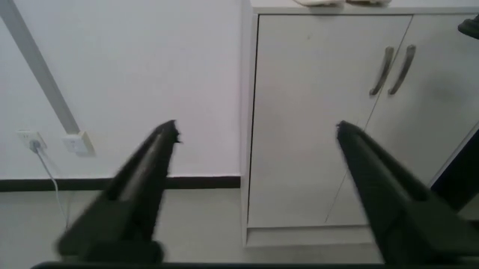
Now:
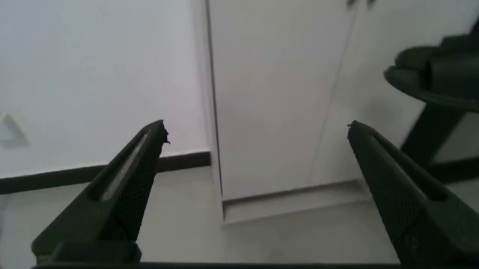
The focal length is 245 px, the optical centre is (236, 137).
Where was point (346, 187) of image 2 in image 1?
[364, 229]
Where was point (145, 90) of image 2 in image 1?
[195, 123]
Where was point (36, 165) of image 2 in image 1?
[98, 171]
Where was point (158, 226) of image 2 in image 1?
[190, 238]
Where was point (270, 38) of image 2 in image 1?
[308, 117]
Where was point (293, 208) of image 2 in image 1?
[310, 241]
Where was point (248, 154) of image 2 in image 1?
[276, 195]
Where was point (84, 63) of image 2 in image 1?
[151, 99]
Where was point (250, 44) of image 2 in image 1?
[291, 120]
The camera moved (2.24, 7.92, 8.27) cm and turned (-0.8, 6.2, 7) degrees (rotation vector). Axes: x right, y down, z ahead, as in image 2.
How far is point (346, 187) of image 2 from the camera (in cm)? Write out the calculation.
In image 1: (364, 229)
Lens distortion: small
Without the rotation = (364, 229) rotated by (0.8, -6.2, -7) degrees = (341, 207)
Shift in y = 207 - 187 = 20 px
Pixels from centre = 207 - 137 = 70 px
Depth = (focal length × move down - pixels from centre × move ahead) / shift = (245 × 7.92 - 70 × 8.27) / 20 = (1940.4 - 578.9) / 20 = 1361.5 / 20 = 68.1 cm
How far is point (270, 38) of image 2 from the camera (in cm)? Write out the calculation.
In image 1: (308, 117)
Lens distortion: small
Without the rotation = (308, 117) rotated by (0.8, -6.2, -7) degrees = (277, 107)
Shift in y = 107 - 38 = 69 px
Pixels from centre = 107 - 137 = -30 px
Depth = (focal length × move down - pixels from centre × move ahead) / shift = (245 × 7.92 - (-30) × 8.27) / 69 = (1940.4 - (-248.1)) / 69 = 2188.5 / 69 = 31.7 cm
